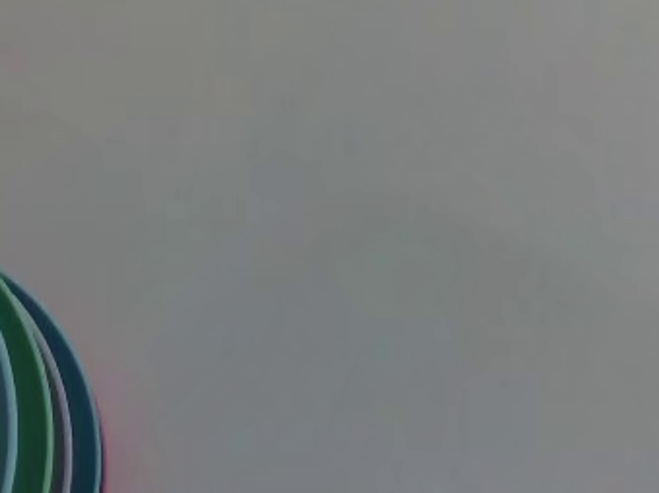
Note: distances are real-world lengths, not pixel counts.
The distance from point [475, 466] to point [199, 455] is 0.112 m.
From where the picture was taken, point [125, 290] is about 0.496 m away.
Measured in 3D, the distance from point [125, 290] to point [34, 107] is 0.085 m.
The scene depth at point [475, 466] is 0.464 m.
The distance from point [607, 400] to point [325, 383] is 0.114 m.
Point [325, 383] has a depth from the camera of 0.481 m.
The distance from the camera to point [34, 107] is 0.502 m.
